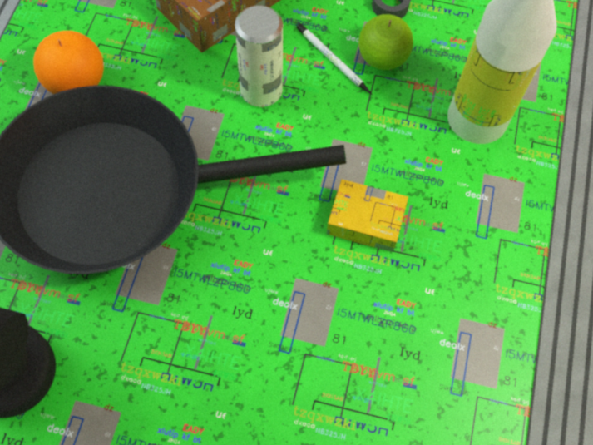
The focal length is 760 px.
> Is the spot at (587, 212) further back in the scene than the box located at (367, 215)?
Yes
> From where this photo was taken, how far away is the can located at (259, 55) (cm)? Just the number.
85.2
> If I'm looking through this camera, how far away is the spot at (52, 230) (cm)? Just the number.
87.1
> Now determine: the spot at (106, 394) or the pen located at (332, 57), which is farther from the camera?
pen located at (332, 57)
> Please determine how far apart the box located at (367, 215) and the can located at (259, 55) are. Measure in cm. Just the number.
21.7
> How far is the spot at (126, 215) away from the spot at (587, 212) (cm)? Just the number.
135.9
